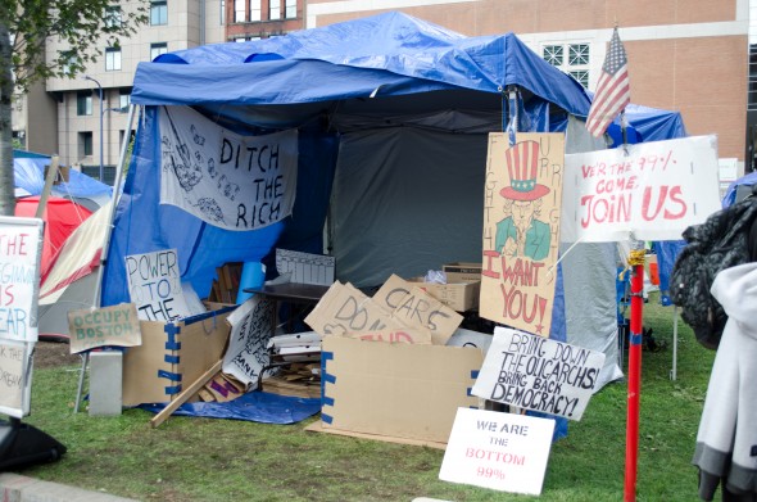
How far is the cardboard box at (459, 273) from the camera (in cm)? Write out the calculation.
Edges: (442, 270), (481, 269)
Actual size: about 39.7 cm
Size in pixels = sqrt((481 - 442)^2 + (270 - 269)^2) = 39 px
Focal length: about 700 px
Depth = focal length * actual size / size in pixels = 700 * 39.7 / 39 = 712.6 cm
